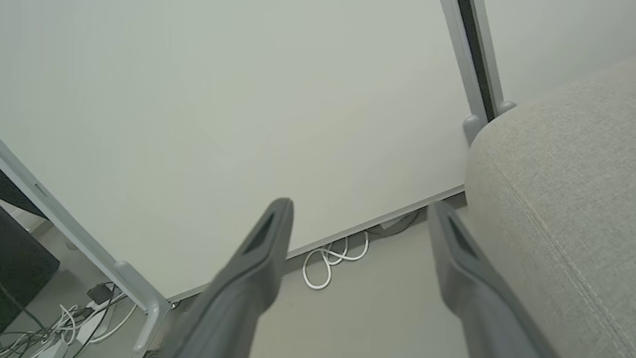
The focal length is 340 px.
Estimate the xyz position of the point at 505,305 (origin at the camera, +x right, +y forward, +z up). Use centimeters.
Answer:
(3.7, 6.2, -2.5)

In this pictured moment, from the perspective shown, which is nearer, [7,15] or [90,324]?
[7,15]

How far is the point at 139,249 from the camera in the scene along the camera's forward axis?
92.8cm

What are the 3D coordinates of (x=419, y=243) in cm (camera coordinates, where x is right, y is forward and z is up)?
(25.0, 81.2, -15.9)

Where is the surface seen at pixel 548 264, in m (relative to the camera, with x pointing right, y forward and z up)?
(0.186, 0.249, -0.069)

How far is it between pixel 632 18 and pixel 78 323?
72.92 inches

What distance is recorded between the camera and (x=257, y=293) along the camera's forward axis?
81 millimetres

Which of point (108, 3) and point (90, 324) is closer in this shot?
point (108, 3)

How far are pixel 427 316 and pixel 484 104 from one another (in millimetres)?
472

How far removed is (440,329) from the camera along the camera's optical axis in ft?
1.964

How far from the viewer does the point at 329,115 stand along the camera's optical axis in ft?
2.406

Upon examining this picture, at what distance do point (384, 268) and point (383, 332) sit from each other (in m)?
0.176

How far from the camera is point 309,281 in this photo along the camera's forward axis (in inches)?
35.08

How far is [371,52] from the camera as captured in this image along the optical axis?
0.668 metres

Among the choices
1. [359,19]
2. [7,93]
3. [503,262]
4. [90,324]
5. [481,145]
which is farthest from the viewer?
[90,324]

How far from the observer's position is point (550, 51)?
641 millimetres

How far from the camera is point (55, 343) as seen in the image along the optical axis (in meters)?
1.250

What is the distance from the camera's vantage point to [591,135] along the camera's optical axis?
0.297 m

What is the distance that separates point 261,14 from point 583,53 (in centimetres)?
65.3

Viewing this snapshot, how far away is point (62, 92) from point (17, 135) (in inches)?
6.42

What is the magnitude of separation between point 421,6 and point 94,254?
38.52 inches

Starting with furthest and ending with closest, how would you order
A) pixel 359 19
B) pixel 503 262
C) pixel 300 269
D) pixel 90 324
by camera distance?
pixel 90 324
pixel 300 269
pixel 359 19
pixel 503 262
